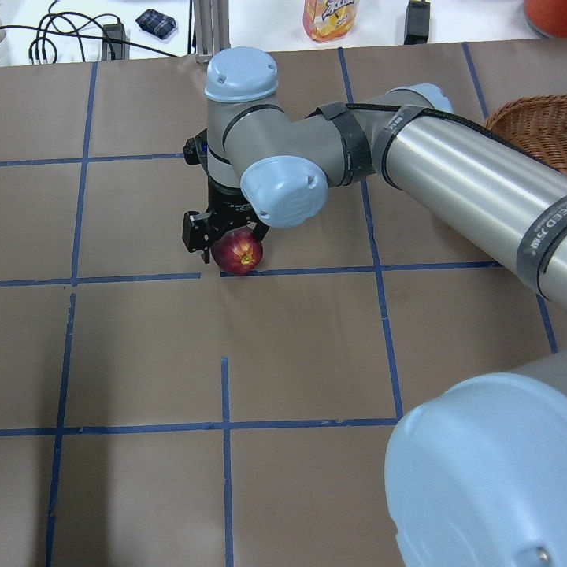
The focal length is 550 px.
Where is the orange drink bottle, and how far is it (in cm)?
(323, 21), 114.8 cm
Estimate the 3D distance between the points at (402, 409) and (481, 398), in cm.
58.0
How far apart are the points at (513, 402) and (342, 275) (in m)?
0.650
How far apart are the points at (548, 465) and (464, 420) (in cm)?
3.3
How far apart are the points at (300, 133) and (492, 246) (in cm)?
21.4
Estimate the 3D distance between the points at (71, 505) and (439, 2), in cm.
124.4
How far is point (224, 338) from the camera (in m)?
0.838
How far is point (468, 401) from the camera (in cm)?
23.9
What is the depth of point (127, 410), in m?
0.801
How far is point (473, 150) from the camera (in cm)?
43.5
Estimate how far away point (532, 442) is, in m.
0.209
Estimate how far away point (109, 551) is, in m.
0.727
